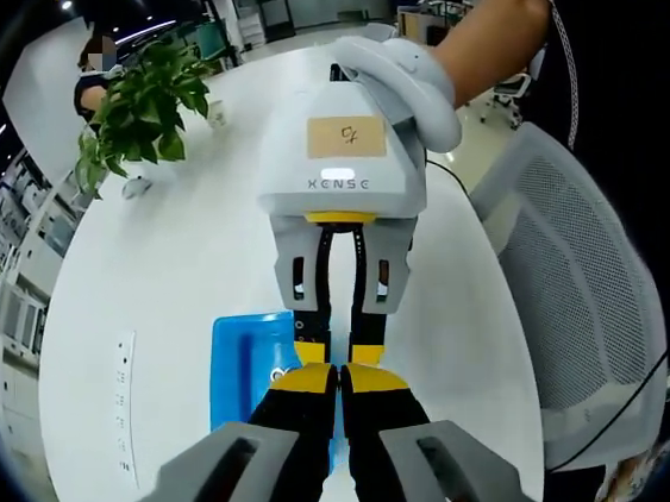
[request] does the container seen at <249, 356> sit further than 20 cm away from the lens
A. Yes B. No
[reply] A
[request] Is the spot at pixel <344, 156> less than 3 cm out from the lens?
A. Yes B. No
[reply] B
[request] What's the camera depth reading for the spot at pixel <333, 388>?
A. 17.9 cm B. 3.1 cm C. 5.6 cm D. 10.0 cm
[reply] D
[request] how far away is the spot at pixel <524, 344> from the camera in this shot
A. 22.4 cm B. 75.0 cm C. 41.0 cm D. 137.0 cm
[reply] A
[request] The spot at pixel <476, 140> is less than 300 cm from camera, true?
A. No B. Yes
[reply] B
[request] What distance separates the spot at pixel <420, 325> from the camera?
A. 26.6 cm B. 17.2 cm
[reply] A
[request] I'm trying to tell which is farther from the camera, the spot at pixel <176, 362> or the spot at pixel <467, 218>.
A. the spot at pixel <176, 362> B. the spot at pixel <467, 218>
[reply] B
